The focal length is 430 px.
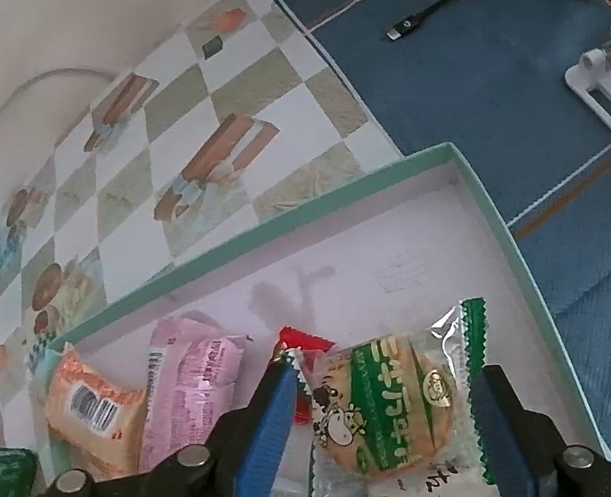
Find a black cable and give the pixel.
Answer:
(409, 24)

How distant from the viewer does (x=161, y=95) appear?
36.1 centimetres

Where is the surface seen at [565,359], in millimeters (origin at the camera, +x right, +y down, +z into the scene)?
(88, 38, 125)

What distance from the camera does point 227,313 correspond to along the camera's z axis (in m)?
0.231

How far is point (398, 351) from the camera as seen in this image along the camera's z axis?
14.1cm

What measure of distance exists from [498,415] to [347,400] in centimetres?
6.7

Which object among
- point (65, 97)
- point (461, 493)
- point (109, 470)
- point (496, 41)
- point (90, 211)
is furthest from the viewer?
point (65, 97)

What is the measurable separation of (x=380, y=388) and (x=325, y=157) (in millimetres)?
148

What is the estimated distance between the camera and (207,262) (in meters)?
0.224

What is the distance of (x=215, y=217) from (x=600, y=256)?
21.6 cm

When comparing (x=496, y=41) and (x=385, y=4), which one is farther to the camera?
(x=385, y=4)

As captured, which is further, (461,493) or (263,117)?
(263,117)

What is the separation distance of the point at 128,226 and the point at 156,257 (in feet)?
0.162

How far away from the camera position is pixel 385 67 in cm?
25.4

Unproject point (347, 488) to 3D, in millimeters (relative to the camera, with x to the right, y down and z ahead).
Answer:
(13, 91, 145)

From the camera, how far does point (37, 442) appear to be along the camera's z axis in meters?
0.279

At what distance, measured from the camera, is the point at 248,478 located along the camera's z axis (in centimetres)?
7.5

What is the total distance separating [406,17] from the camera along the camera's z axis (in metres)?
0.267

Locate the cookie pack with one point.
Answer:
(389, 415)
